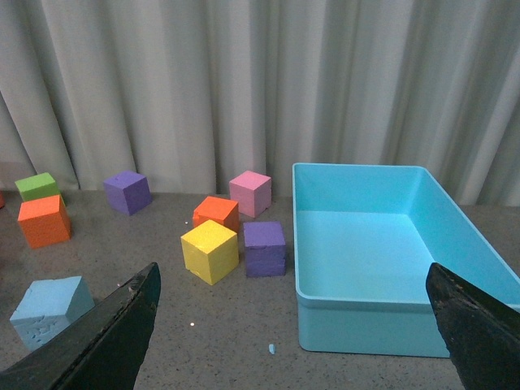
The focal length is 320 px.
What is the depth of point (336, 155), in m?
0.713
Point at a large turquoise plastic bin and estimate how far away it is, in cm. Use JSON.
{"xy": [374, 223], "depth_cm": 60.1}
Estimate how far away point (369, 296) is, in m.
0.449
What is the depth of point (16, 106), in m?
0.611
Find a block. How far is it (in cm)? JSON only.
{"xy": [210, 245], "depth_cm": 45.0}
